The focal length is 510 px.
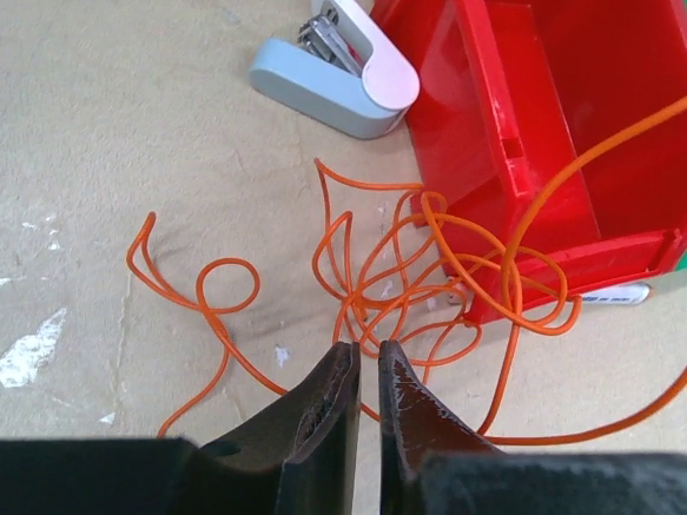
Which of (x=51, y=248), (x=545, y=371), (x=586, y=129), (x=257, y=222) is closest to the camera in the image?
(x=51, y=248)

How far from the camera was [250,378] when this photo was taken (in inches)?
7.92

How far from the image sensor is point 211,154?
217 millimetres

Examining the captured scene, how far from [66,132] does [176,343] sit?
90 mm

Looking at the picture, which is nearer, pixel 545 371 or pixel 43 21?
pixel 43 21

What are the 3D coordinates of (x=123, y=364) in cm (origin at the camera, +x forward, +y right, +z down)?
(19.1, -7.9, 3.9)

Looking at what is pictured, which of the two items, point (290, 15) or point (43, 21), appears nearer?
point (43, 21)

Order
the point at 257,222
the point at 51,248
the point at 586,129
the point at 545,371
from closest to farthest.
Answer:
the point at 51,248
the point at 257,222
the point at 545,371
the point at 586,129

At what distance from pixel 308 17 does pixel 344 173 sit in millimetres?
79

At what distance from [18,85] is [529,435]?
0.257m

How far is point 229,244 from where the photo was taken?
0.211 m

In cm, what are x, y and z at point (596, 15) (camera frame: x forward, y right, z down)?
(24.5, 12.8, -12.2)

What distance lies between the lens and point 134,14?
22.1 cm

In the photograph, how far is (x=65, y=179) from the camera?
19.9cm

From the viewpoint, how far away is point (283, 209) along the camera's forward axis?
22.0cm

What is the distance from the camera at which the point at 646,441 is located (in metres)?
0.248

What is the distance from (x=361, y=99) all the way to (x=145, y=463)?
0.200 meters

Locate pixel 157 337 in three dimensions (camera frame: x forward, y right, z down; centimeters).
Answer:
(19.6, -6.9, 3.0)

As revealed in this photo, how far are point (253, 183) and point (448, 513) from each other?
20.0cm

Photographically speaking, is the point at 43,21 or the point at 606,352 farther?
the point at 606,352

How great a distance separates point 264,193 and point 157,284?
0.056 metres

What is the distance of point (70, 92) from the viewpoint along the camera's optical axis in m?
0.207

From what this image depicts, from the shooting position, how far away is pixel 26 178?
0.642 ft
